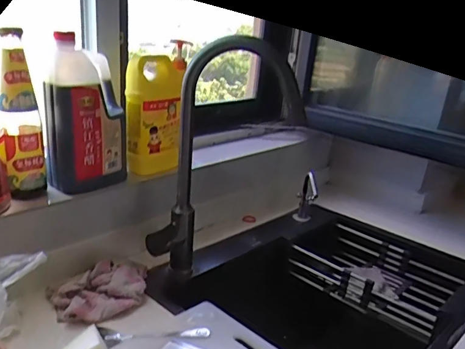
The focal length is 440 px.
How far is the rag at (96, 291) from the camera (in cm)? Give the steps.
Opposite edges: (56, 313), (146, 270)
True span ≈ 16.3 cm
Apparent span = sqrt((146 - 56)^2 + (313 - 270)^2) = 100 px
Depth = focal length * true span / apparent span = 440 * 16.3 / 100 = 71.7 cm
